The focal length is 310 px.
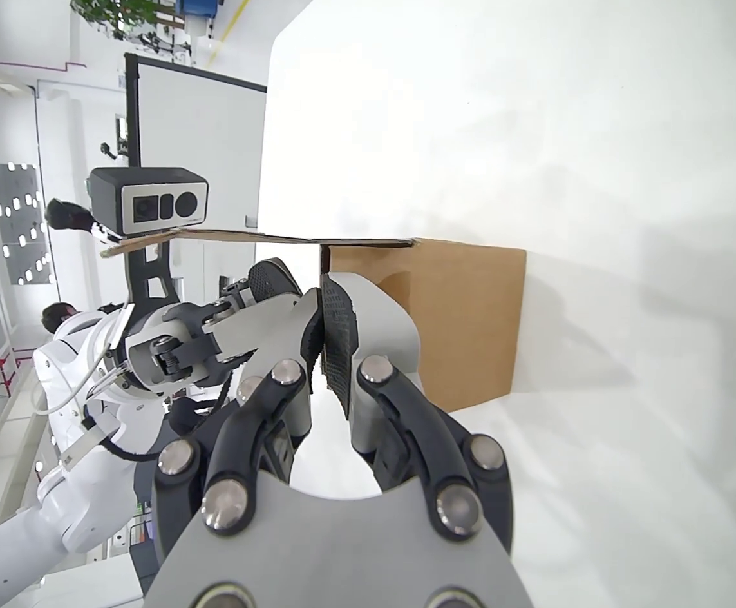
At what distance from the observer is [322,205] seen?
355 mm

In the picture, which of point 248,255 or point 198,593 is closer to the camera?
point 198,593

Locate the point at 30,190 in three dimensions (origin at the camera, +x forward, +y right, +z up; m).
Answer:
(3.856, -4.903, 1.638)

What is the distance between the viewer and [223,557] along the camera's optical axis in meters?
0.05

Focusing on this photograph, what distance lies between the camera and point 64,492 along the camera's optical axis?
1.022 feet

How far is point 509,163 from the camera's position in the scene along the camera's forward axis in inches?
6.67

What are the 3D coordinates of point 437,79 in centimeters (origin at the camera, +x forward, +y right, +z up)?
(20.4, 4.7, 15.3)

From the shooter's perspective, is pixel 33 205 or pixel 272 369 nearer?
pixel 272 369

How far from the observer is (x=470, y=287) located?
14.2cm

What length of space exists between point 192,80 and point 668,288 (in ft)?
2.85

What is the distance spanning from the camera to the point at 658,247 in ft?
0.39

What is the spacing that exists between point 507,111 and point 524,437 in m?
0.18

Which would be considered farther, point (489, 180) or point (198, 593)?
point (489, 180)

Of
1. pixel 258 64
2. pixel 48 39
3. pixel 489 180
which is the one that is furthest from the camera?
pixel 48 39

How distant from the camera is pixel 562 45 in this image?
0.14 meters

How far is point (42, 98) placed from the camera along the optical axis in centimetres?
361.5

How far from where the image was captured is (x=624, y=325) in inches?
5.24

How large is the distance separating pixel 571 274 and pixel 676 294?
4.0cm

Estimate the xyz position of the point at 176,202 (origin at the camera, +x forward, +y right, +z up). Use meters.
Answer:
(0.198, -0.132, 0.069)

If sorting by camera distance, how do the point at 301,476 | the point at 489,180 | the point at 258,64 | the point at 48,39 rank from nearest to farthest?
the point at 489,180
the point at 301,476
the point at 258,64
the point at 48,39

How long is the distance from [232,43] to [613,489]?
4.43m

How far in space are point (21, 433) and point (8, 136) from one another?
4.47 m

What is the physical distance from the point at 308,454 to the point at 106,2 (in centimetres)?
584.9
